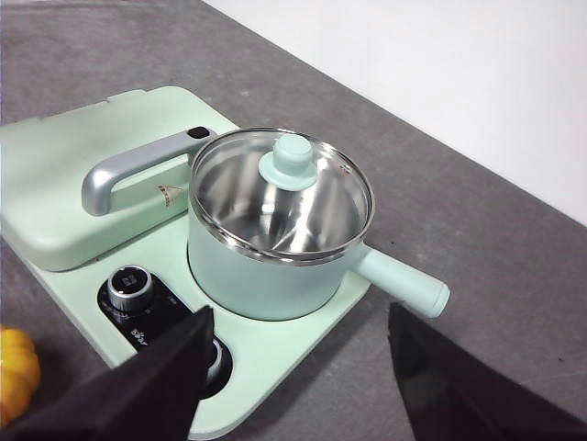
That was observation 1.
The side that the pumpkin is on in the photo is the left.
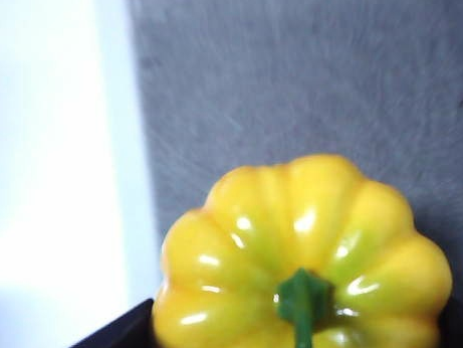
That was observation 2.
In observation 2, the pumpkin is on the right.
